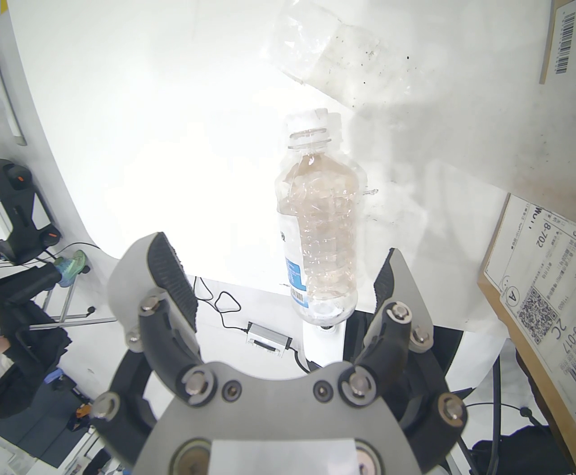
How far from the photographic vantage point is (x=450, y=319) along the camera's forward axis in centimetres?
23.2

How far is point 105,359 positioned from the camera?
237.7cm

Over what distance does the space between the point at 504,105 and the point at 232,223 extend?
25.8 cm

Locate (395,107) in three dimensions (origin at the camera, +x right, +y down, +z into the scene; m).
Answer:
(0.088, -0.100, 0.158)

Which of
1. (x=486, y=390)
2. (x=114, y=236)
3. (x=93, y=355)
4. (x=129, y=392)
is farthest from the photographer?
(x=93, y=355)

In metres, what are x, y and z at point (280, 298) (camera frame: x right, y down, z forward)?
(0.004, 0.328, 1.198)

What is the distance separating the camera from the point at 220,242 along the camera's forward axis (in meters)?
0.28

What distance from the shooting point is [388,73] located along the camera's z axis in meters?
0.15

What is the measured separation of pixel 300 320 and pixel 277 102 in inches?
47.82

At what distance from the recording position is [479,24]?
119 millimetres

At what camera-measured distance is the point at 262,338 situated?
130.3 centimetres

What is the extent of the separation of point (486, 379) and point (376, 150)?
1.42 metres

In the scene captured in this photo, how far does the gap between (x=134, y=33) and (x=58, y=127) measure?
0.18m

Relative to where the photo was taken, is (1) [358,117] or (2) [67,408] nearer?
(1) [358,117]

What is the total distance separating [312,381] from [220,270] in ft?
0.84

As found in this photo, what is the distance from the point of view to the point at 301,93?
17.1cm

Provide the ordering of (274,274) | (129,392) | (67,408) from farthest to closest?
(67,408) → (274,274) → (129,392)

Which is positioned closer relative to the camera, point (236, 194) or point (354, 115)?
point (354, 115)

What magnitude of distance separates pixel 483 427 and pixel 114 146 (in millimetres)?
2027

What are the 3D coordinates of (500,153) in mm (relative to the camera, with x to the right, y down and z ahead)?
(168, -66, 151)

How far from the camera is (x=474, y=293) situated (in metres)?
0.21

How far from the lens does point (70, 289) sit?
1528 mm

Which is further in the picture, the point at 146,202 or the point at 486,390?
the point at 486,390
